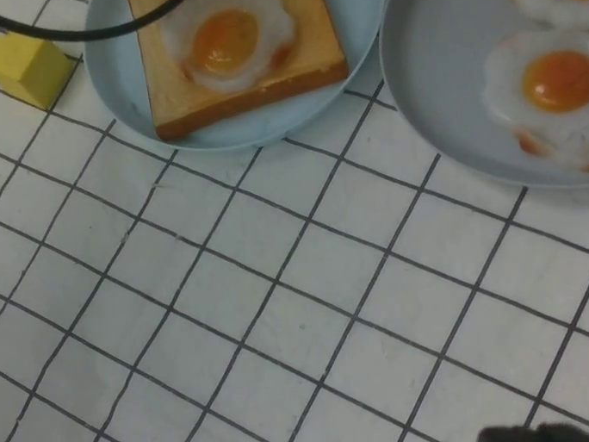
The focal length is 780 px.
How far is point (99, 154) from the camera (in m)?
0.486
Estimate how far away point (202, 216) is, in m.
0.454
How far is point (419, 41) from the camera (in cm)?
44.3
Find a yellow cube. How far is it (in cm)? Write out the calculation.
Location: (23, 62)
Opposite edges: (9, 94), (41, 40)
Size in pixels = √((41 - 9)² + (94 - 40)²) = 63 px
Physical size ≈ 4.1 cm
Distance = focal length · physical size / size in pixels = 780 · 4.1 / 63 = 50.8 cm
